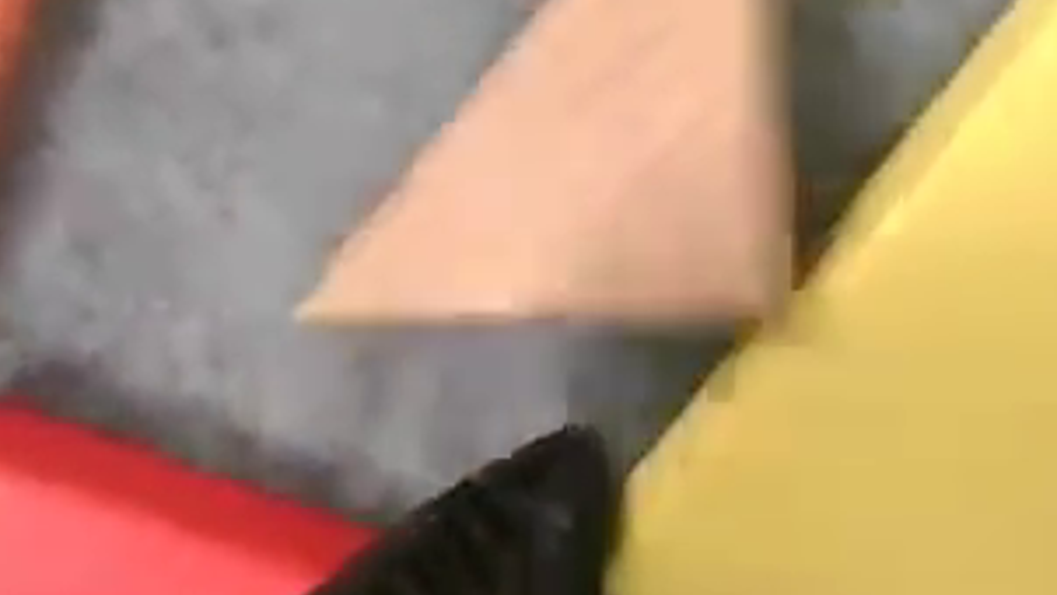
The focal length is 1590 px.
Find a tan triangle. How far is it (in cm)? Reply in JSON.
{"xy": [607, 183], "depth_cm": 10.7}
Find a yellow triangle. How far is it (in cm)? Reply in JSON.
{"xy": [957, 512], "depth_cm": 11.3}
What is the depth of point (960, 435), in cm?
11.1
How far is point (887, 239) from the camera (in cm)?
10.6
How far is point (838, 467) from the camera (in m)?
0.112
